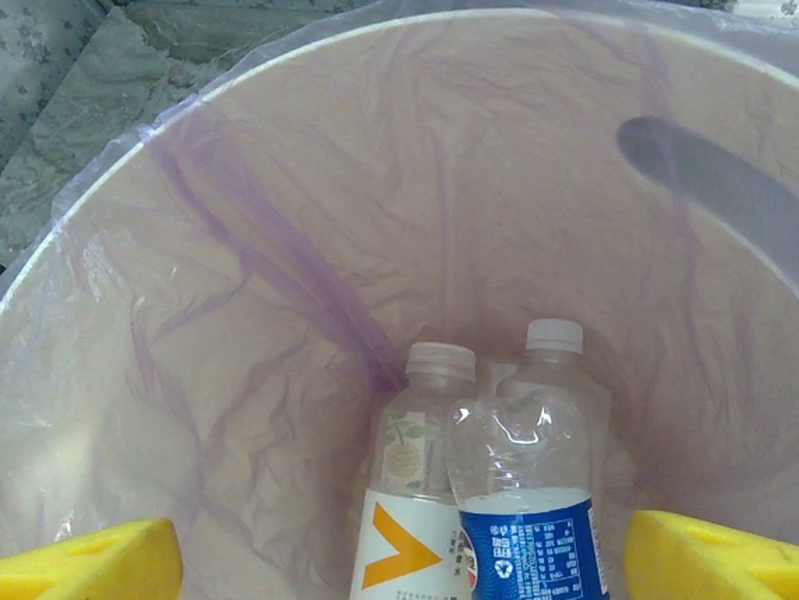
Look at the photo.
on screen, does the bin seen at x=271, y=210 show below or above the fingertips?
above
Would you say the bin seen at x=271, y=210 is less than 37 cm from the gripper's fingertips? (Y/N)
Y
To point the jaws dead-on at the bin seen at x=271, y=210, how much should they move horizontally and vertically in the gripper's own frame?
5.1 cm to the left; 2.4 cm up
